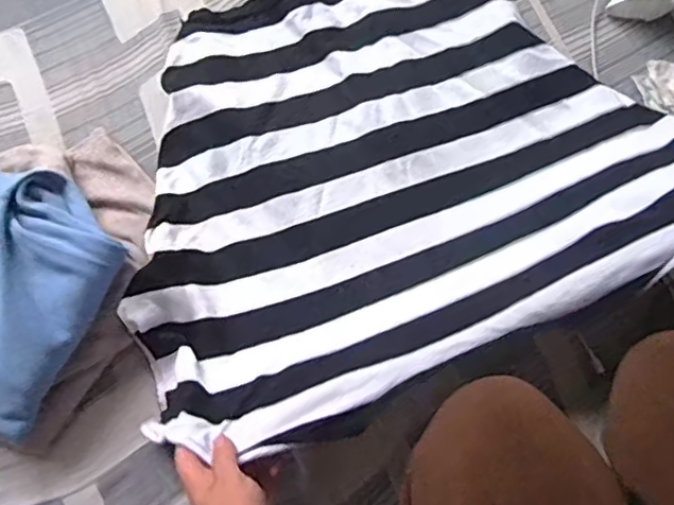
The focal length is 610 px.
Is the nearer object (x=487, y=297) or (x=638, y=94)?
(x=487, y=297)

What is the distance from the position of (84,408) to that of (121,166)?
27.6 centimetres

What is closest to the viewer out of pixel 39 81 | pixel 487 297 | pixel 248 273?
pixel 487 297

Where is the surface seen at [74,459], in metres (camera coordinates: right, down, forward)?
(-0.274, 0.216, 0.695)

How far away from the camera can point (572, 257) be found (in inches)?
22.98

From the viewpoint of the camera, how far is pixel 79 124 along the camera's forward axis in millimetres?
767

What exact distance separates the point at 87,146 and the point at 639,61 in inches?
27.71

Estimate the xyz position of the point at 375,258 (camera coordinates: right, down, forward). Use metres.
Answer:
(0.045, 0.004, 0.689)

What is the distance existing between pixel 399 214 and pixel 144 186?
30.6 centimetres

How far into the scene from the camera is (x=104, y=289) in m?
0.650

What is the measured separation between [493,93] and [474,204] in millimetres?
147

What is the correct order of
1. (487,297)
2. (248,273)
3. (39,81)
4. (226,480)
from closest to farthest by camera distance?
1. (226,480)
2. (487,297)
3. (248,273)
4. (39,81)

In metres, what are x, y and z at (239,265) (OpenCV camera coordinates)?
(-0.108, 0.012, 0.704)

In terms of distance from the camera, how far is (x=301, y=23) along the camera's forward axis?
74.9 centimetres

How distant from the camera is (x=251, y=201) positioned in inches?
28.97

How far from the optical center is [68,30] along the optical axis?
80.1 centimetres

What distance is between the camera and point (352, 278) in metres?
0.686

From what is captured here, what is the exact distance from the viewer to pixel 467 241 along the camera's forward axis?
67.6 cm

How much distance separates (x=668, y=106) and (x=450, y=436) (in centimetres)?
48.7

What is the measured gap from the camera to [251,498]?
20.98 inches

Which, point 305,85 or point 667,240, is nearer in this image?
point 667,240

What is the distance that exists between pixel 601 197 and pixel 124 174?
1.801ft

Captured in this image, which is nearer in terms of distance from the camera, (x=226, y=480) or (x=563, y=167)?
(x=226, y=480)
